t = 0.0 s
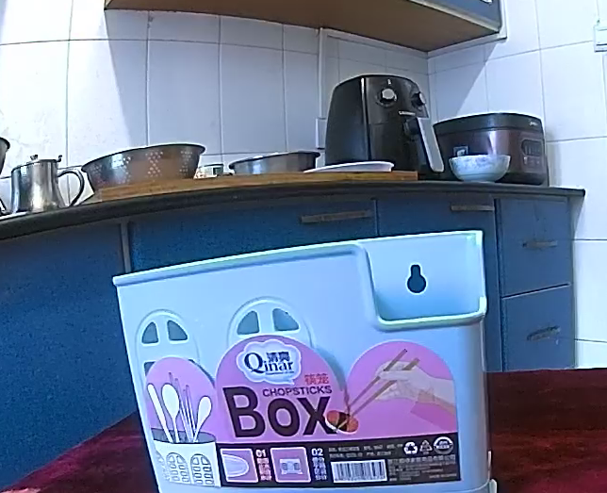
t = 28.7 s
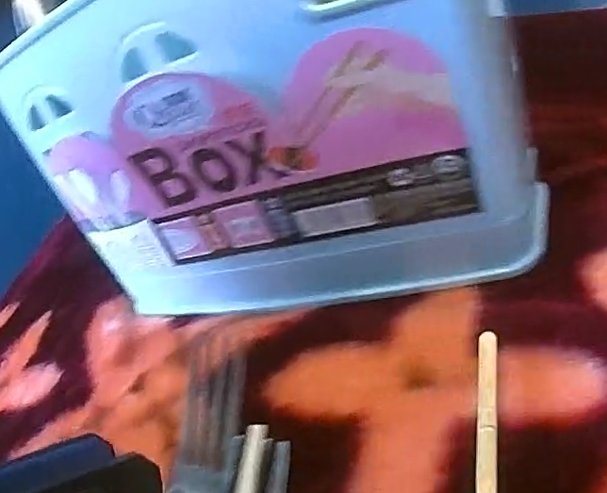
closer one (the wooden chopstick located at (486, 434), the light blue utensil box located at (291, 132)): The wooden chopstick.
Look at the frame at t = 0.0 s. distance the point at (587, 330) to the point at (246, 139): 110.2 centimeters.
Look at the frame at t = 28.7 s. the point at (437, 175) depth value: 17.5 centimeters.
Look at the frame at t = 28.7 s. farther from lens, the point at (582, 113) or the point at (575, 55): The point at (575, 55).
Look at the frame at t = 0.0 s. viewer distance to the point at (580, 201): 153.1 centimeters.
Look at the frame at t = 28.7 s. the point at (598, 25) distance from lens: 35.1 centimeters.
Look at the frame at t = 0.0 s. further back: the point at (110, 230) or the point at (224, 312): The point at (110, 230).
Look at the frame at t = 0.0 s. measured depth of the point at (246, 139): 150.8 centimeters.
